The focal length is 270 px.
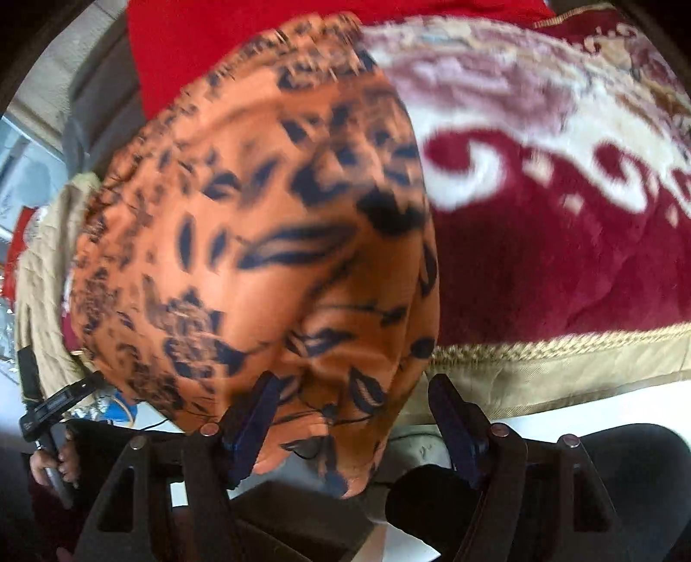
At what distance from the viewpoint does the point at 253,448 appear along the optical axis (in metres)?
0.08

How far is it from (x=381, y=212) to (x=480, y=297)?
69 mm

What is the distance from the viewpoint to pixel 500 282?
0.12 metres

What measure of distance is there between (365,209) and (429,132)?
0.08m

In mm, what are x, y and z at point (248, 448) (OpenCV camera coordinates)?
(-32, 48, 73)

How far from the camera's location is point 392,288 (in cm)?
9.3

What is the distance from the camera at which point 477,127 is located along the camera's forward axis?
0.11m

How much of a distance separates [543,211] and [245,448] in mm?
167

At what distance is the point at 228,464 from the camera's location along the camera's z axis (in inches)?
2.47

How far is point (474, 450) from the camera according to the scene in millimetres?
64

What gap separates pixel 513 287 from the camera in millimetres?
114

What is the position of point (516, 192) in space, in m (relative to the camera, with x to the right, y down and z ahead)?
(0.087, -0.056, 0.108)

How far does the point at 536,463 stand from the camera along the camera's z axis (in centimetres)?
5.7
